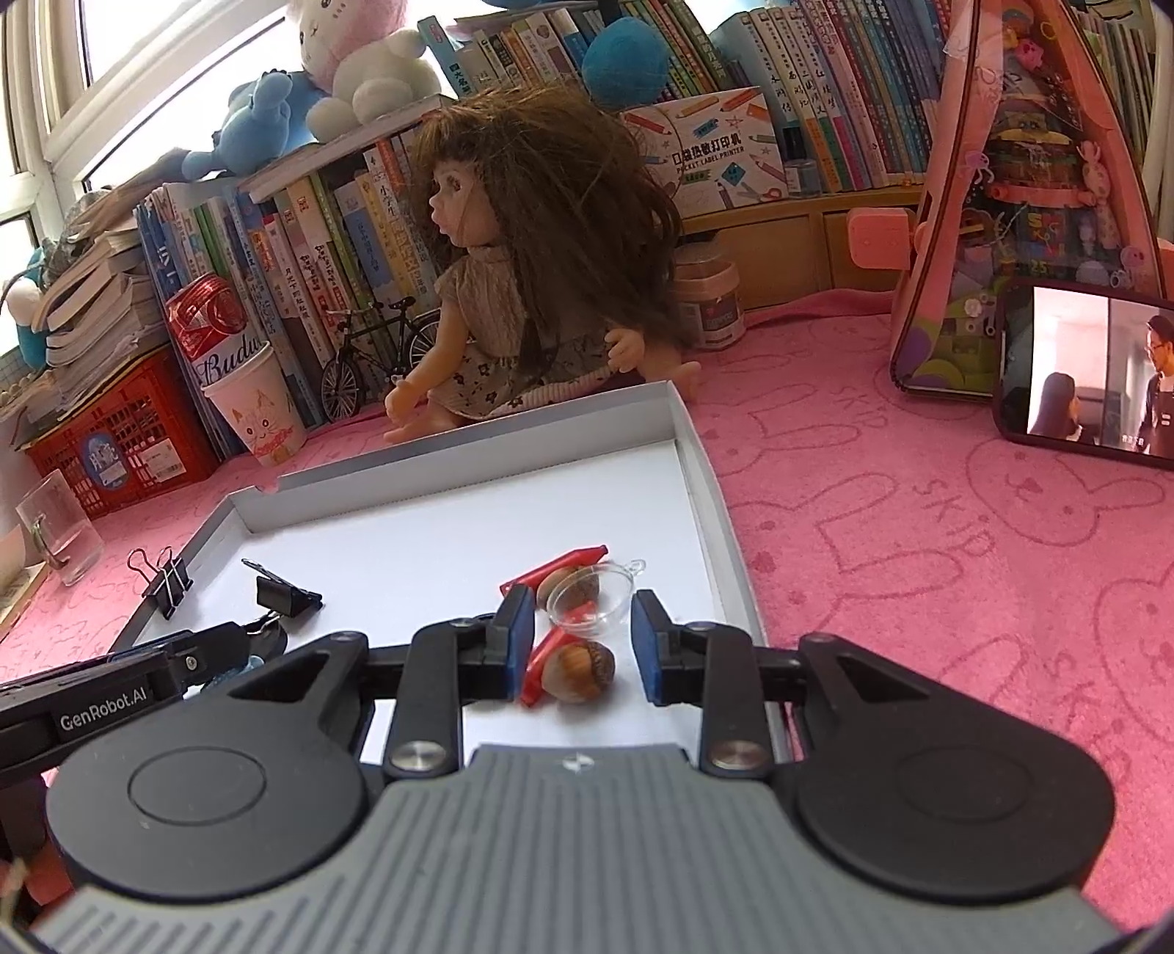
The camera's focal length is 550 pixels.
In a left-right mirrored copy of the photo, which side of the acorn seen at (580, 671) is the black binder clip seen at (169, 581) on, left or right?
right
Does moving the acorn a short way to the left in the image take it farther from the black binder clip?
no
